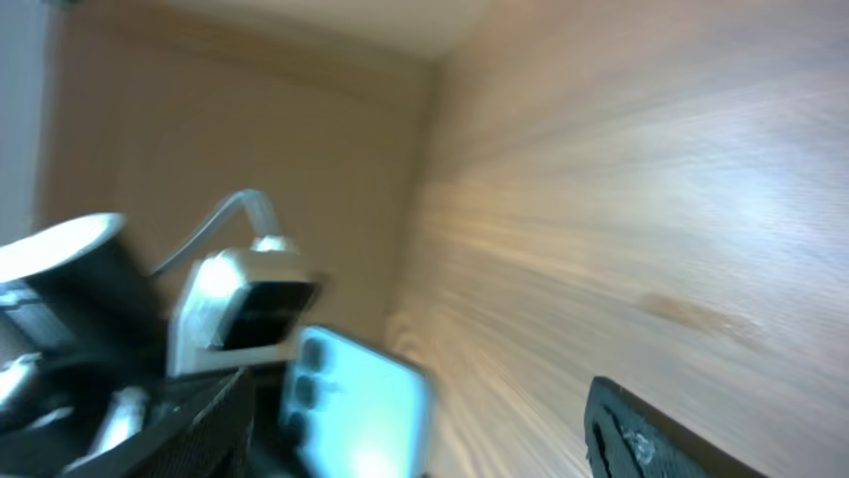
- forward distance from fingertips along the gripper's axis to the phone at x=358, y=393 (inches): 2.1
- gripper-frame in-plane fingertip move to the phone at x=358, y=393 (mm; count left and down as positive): +24, +51
